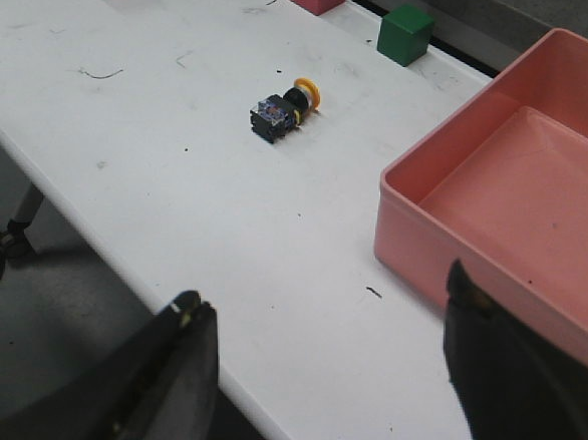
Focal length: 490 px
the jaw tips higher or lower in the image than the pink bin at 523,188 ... lower
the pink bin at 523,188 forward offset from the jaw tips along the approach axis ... 377 mm
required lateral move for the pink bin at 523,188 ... right
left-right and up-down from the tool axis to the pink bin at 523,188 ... right 203 mm and down 108 mm
